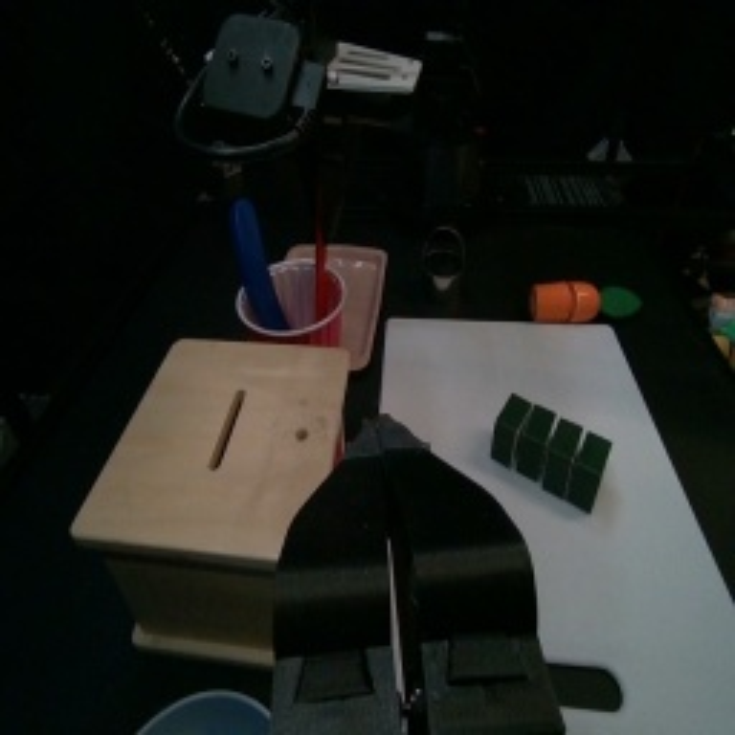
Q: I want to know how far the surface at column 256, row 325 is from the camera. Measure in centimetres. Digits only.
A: 40.6
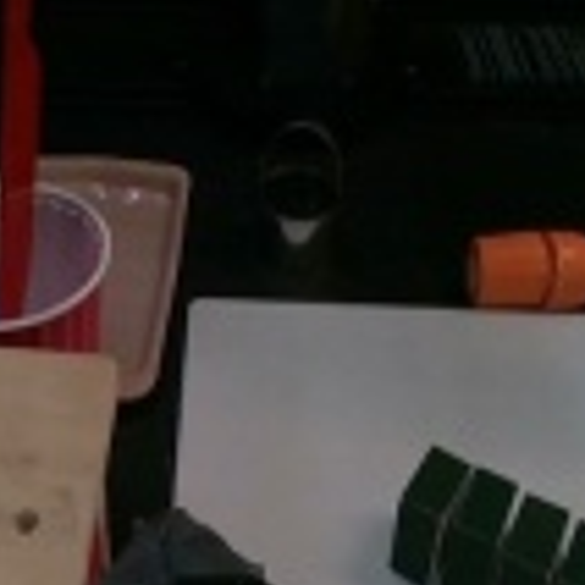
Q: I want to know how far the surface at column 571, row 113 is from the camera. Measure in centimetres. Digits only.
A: 74.8
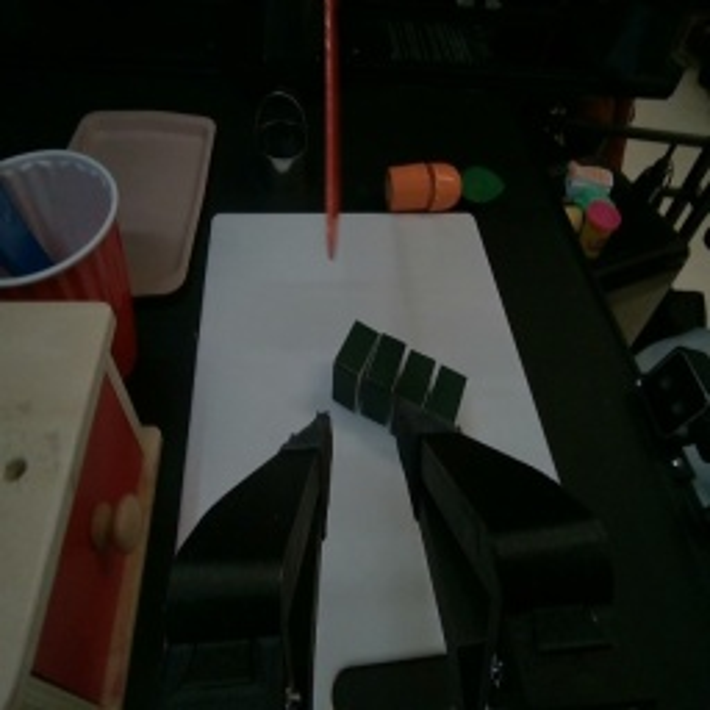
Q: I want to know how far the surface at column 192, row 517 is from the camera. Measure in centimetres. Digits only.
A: 27.5
